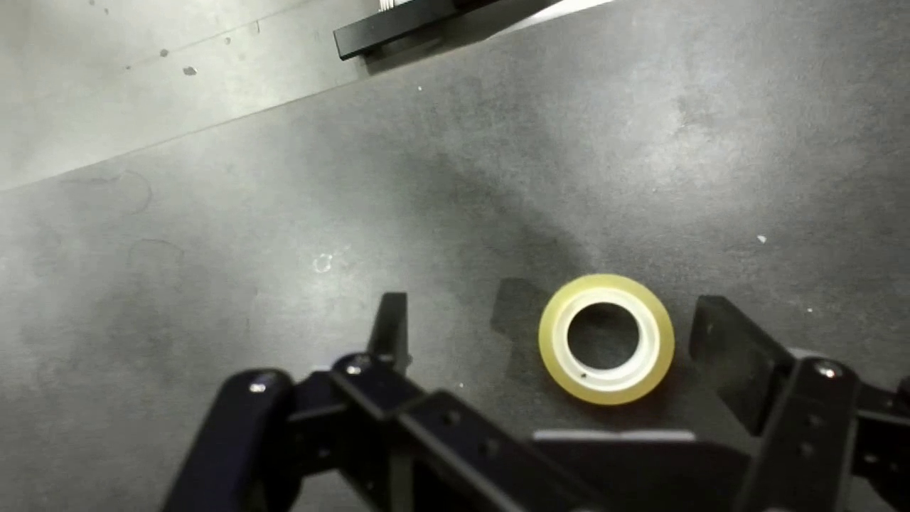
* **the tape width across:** 47 mm.
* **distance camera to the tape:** 186 mm.
